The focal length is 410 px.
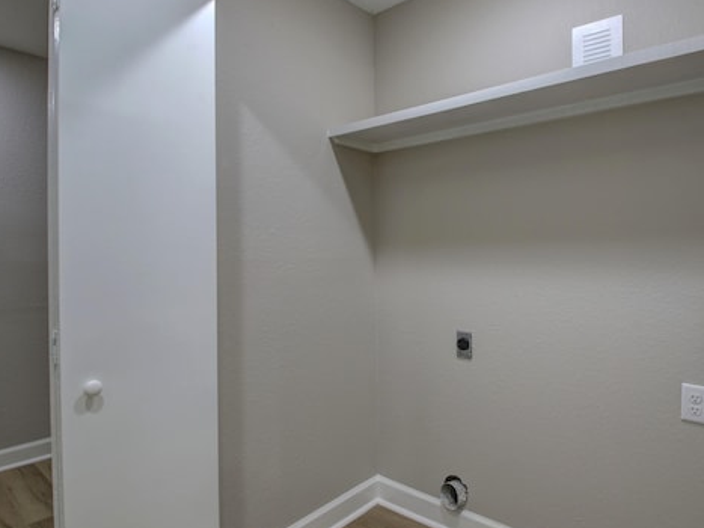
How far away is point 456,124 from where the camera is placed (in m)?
1.84

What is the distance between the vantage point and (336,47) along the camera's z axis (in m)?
2.09

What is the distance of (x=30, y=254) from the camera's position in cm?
232

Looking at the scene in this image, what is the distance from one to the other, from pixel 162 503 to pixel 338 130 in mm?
1604

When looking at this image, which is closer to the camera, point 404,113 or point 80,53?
point 80,53

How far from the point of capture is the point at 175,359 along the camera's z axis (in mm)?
1329

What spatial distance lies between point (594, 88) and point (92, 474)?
1.95m

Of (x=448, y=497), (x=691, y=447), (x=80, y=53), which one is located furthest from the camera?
(x=448, y=497)

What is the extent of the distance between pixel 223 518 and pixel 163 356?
0.81 meters

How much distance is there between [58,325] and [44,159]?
1.58 meters

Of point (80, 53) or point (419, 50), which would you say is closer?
point (80, 53)

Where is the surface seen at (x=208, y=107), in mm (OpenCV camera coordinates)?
(-455, -506, 1385)

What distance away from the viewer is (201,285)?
1.38 m

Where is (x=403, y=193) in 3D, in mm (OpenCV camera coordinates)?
(283, -376, 2190)

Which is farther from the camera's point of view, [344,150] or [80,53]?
[344,150]

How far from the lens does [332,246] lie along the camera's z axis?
2.08 metres

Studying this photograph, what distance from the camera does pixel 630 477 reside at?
1.49 metres

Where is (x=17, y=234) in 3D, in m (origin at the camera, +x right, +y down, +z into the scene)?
(-1.68, -0.15, 2.28)

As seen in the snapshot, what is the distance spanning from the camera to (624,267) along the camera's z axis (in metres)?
1.49

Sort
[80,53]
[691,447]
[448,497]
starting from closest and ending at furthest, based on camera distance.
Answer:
[80,53]
[691,447]
[448,497]

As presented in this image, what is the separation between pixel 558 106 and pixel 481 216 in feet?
1.84

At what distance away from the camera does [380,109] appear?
2.27m

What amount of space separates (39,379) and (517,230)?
8.58 feet
